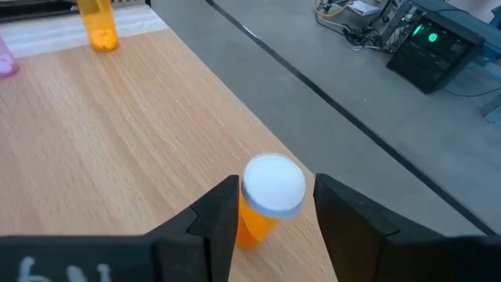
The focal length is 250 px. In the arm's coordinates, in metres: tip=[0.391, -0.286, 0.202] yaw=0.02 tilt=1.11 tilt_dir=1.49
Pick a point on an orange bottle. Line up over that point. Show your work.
Orange bottle: at (262, 212)
Going straight down, the gripper lands at: (278, 186)
Gap right in the image ≈ -0.007 m
Gap up in the image ≈ -0.013 m
Image right, in the arm's axes = (cos(yaw), sin(yaw)) = (cos(0.02), sin(0.02)) = (1.000, 0.020)
Image up, in the arm's axes = (-sin(yaw), cos(yaw)) = (-0.020, 1.000)
Move = gap right × image right + gap up × image up = -0.007 × (1.000, 0.020) + (-0.013) × (-0.020, 1.000) = (-0.007, -0.013) m
New position = tip + move = (0.391, -0.286) + (-0.007, -0.013) = (0.384, -0.299) m
Length of the move = √((-0.007)² + (-0.013)²) = 0.015 m
Lined up before moving (within 0.02 m)? 0.015 < 0.02, so yes
